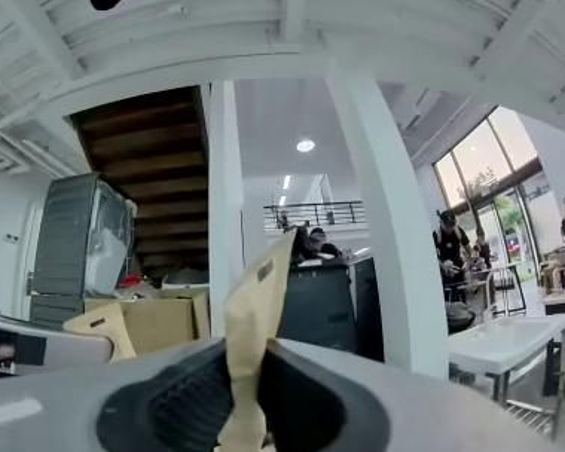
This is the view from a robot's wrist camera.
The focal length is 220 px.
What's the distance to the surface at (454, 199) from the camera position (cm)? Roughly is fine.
642
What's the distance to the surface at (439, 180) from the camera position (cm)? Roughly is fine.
692
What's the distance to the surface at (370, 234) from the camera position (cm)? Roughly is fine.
120
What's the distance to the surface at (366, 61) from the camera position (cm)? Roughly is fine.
137
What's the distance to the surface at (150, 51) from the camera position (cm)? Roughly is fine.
125
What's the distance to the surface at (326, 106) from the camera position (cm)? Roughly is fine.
549
